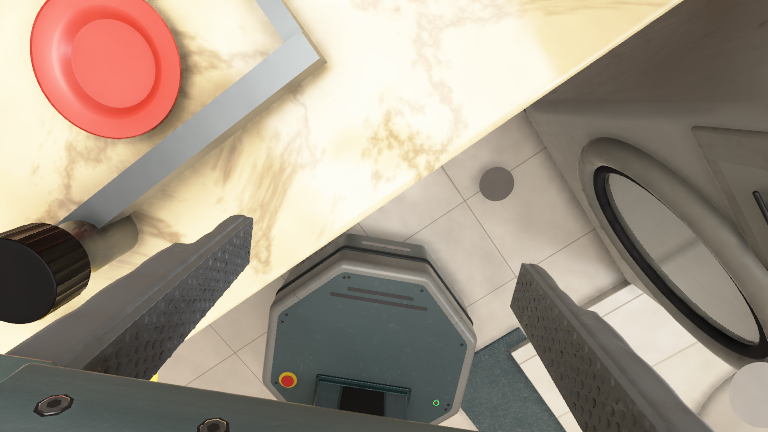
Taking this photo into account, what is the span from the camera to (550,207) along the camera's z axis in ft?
4.192

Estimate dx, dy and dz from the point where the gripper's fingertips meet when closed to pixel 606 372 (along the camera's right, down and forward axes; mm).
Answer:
(65, 23, -82)

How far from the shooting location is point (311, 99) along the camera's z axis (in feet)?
1.151

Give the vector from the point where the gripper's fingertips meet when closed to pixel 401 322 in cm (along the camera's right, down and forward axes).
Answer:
(4.4, 25.0, 88.8)

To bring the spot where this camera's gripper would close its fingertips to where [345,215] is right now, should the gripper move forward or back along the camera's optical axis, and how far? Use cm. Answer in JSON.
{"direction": "forward", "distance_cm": 17.0}

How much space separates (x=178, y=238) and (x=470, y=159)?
979mm

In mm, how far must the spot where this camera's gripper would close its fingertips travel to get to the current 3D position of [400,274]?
867

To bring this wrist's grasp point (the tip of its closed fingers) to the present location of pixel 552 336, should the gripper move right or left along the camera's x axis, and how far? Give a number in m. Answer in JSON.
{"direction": "right", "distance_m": 0.063}

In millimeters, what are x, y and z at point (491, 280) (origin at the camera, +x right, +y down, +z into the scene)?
(337, 202, 1342)

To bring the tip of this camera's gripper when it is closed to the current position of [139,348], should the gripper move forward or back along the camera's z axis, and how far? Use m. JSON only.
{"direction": "back", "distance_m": 0.096}

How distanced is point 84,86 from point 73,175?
0.078 meters

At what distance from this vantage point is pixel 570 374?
0.145 metres

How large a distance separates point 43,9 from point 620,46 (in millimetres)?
1108

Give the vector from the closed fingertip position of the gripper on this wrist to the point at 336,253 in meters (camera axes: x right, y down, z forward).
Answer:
(-0.127, 0.078, 0.937)

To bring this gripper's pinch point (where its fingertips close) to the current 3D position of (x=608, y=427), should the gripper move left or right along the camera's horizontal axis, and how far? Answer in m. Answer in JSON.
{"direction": "right", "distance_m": 0.062}

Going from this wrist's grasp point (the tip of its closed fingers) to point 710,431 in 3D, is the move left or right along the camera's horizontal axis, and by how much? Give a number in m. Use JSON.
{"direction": "right", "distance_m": 0.078}

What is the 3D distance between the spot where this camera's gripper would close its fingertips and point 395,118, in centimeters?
18.0

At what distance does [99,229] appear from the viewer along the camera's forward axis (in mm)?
336

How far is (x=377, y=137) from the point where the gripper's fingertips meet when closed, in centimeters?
17.6

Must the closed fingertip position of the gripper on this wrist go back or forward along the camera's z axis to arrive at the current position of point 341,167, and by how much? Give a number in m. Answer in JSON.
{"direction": "forward", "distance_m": 0.159}
